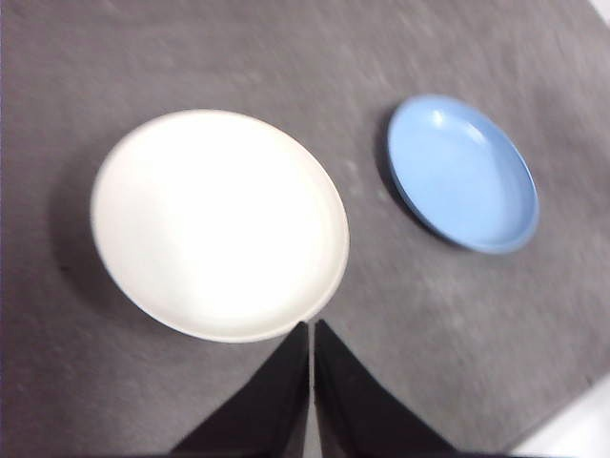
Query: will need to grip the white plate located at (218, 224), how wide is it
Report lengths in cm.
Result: 20.2 centimeters
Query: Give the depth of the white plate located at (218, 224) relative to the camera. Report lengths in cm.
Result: 36.2 centimeters
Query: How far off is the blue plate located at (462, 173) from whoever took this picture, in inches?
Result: 20.2 inches
